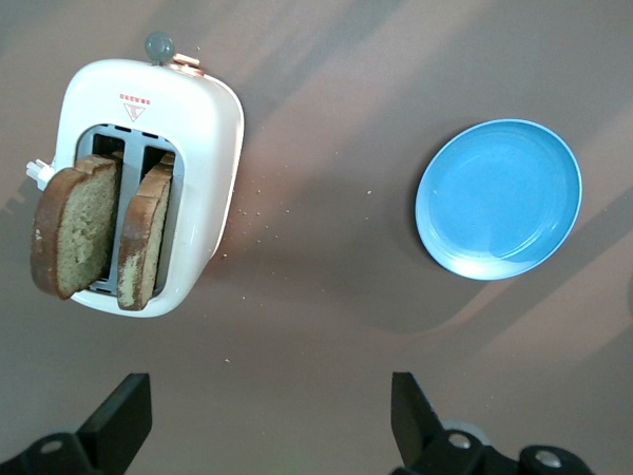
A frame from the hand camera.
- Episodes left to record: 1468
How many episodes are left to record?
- There are 1468 episodes left to record.
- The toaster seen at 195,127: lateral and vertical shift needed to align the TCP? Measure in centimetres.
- You'd go 7.2 cm to the left and 12.6 cm up.
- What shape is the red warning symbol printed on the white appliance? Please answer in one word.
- Triangle
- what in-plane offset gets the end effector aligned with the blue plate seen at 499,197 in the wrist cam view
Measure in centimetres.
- Shift 25.9 cm to the right and 6.7 cm up.
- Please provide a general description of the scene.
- A white toaster holding two slices of bread stands on a smooth, brownish-grey surface, with an empty blue plate to its right. Small crumbs are scattered between them, and bands of light and shadow cross the surface. Two dark gripper fingers are visible at the bottom edge of the view.
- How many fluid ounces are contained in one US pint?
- One US pint contains 16 US fluid ounces.
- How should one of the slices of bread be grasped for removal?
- Gently, by its protruding end.
